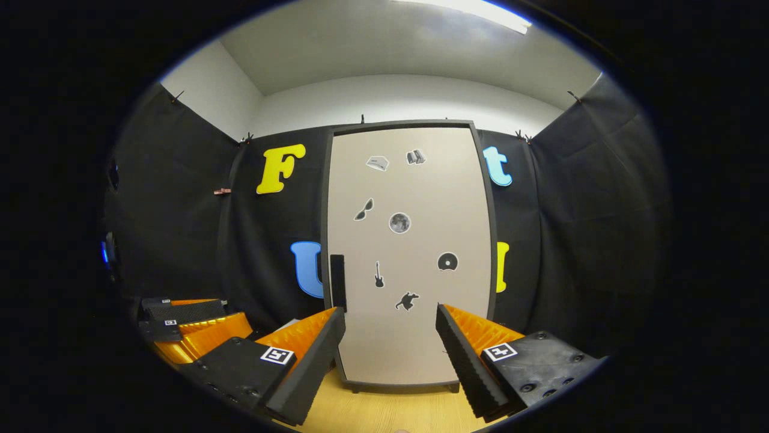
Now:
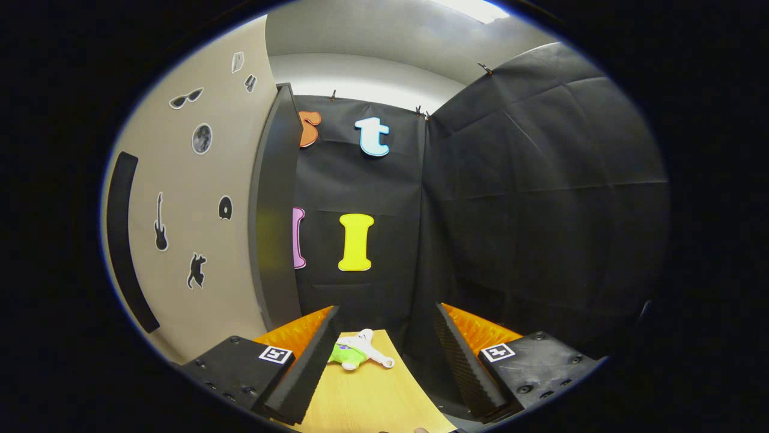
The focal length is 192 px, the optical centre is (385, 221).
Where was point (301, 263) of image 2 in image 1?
hidden
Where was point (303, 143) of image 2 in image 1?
hidden
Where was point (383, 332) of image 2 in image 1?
hidden
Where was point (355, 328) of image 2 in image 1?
hidden
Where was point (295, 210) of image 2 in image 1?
hidden
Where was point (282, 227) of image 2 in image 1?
hidden
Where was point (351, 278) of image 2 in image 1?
hidden
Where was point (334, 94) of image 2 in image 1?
hidden
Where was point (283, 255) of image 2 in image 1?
hidden
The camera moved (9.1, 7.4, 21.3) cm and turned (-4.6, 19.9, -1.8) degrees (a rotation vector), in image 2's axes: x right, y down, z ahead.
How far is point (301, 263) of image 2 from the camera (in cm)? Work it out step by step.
Match in image 1: hidden, so can't triangulate
Estimated depth ≈ 78.6 cm
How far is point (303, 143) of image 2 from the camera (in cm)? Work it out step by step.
Match in image 1: hidden, so can't triangulate
Estimated depth ≈ 75.4 cm
